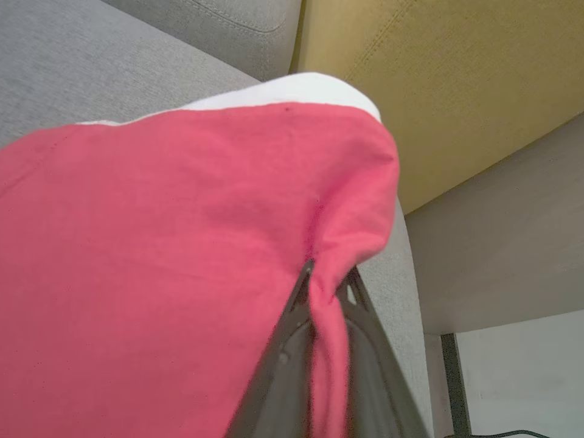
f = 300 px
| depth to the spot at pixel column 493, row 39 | 29 centimetres |
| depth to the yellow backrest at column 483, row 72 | 31 centimetres |
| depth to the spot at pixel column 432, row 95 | 34 centimetres |
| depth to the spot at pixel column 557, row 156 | 38 centimetres |
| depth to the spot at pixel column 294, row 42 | 43 centimetres |
